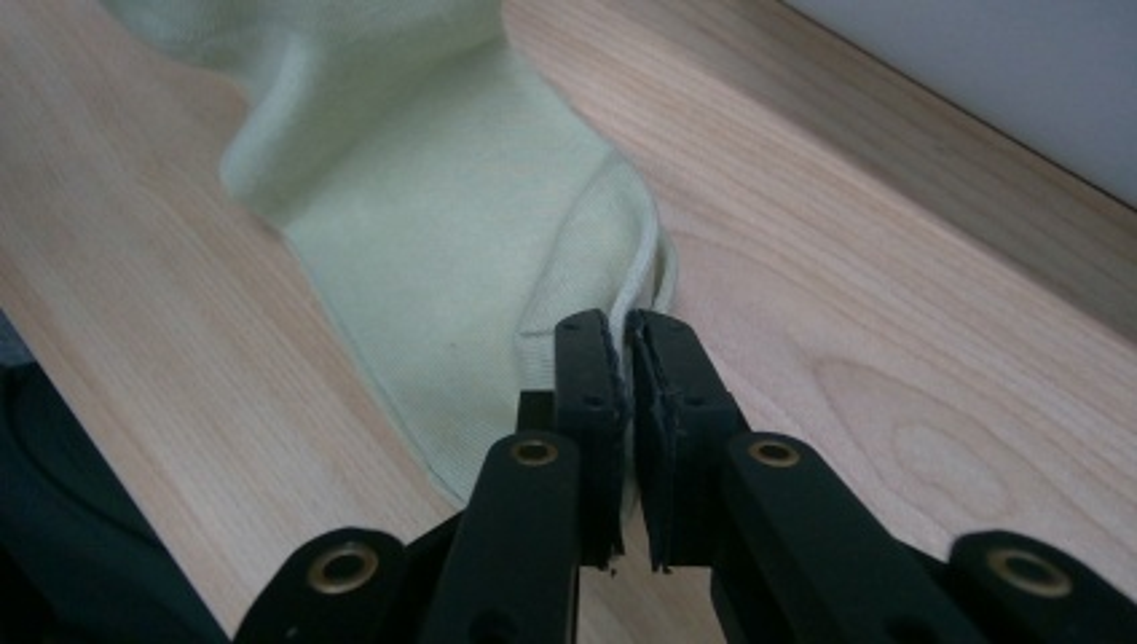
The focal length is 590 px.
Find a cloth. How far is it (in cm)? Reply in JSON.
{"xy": [459, 210], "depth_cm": 13.1}
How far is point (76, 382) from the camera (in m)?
0.151
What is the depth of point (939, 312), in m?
0.124
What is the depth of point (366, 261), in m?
0.135
